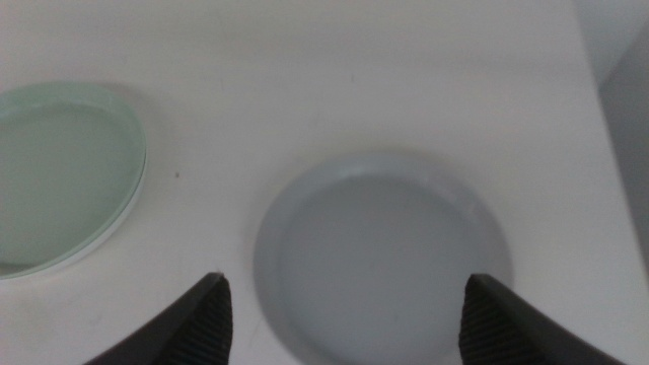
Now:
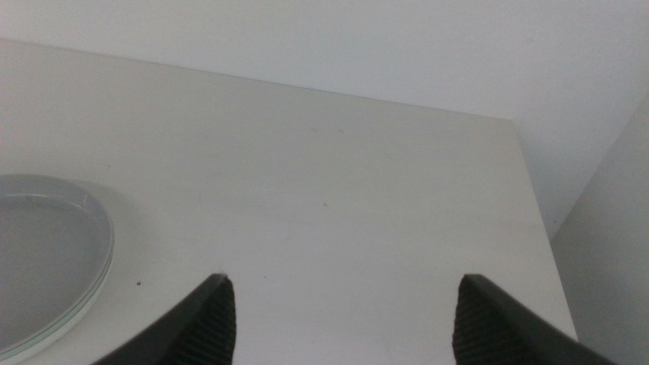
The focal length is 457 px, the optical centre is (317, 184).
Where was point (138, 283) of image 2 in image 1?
[176, 175]
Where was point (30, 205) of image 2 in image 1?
[60, 111]
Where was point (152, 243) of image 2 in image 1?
[183, 137]
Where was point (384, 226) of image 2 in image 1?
[414, 92]
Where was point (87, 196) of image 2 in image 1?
[111, 96]
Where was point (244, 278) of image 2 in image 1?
[276, 161]
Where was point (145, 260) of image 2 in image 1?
[179, 153]
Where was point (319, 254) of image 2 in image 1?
[348, 130]
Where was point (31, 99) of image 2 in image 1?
out of view
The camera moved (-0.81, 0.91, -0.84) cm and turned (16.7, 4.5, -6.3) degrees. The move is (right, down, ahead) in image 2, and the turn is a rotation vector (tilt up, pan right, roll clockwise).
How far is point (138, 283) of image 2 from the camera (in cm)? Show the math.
Same point in image 1: (176, 175)
Lens distortion: small
Without the rotation = (176, 175) rotated by (-16.7, -4.5, 6.3) degrees = (124, 294)
Disparity in x = 124 - 138 = -14 px
Pixels from centre = 124 - 317 = -193 px
Depth = (focal length * move right - pixels from centre * move ahead) / disparity = (457 * (-0.81) - (-193) * (-0.84)) / (-14) = (-370.17 - 162.12) / (-14) = -532.29 / (-14) = 38.0 cm
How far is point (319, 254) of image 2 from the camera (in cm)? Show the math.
Same point in image 1: (348, 130)
Lens distortion: small
Without the rotation = (348, 130) rotated by (-16.7, -4.5, 6.3) degrees = (310, 266)
Disparity in y = 266 - 254 = 12 px
Pixels from centre = 266 - 184 = 82 px
Depth = (focal length * move down - pixels from centre * move ahead) / disparity = (457 * 0.91 - 82 * (-0.84)) / 12 = (415.87 - (-68.88)) / 12 = 484.75 / 12 = 40.4 cm
